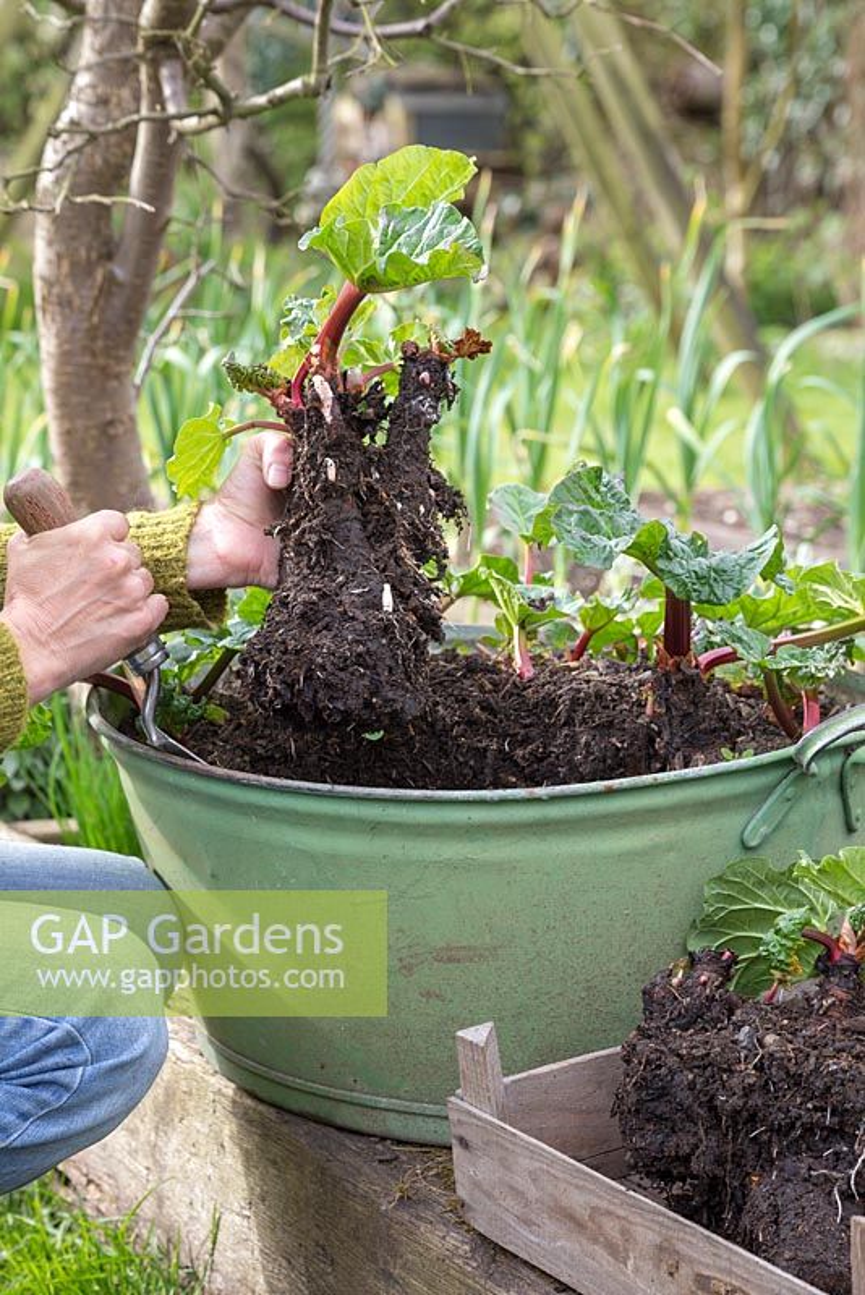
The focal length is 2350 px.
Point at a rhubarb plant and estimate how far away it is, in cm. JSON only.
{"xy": [329, 326], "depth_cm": 159.8}
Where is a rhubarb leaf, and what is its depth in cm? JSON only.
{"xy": [400, 222], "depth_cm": 154.5}
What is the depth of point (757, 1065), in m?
1.420
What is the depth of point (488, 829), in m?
1.517
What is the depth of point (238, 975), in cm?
164.8
